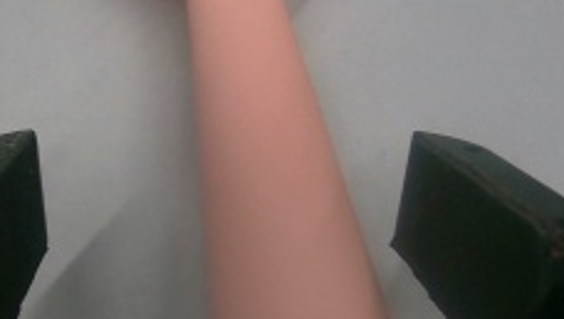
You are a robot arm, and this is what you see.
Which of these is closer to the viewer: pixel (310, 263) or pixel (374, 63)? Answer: pixel (310, 263)
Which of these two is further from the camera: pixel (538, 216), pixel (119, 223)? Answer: pixel (119, 223)
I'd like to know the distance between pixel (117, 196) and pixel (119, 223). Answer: 0.6 centimeters
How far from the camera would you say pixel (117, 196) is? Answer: 11.2 centimeters
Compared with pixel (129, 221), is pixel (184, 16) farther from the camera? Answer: yes
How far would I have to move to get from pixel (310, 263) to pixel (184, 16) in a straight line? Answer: 8.3 centimeters
